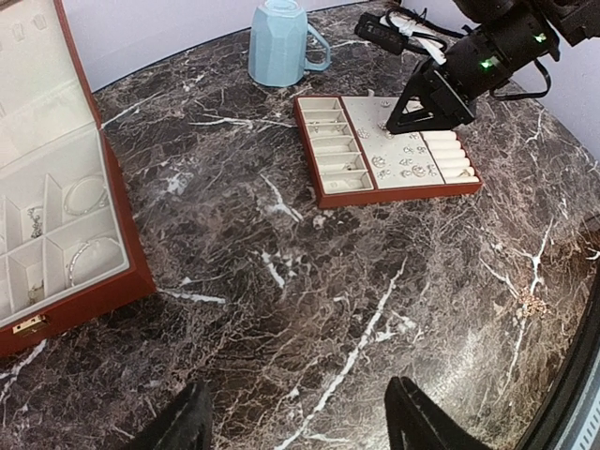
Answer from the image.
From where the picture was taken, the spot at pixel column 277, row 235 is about 316 mm away.
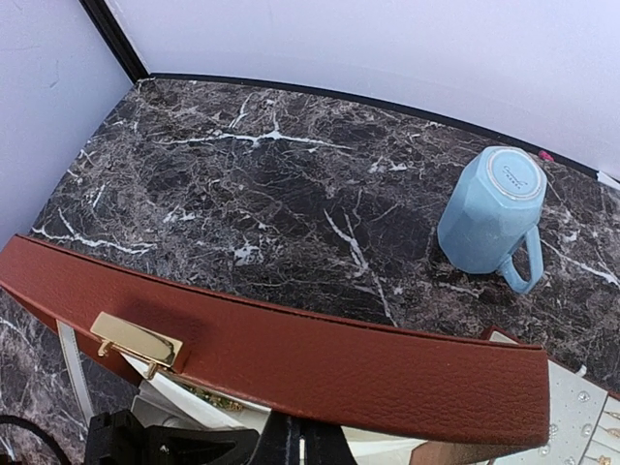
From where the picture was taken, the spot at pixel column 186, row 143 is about 436 mm away.
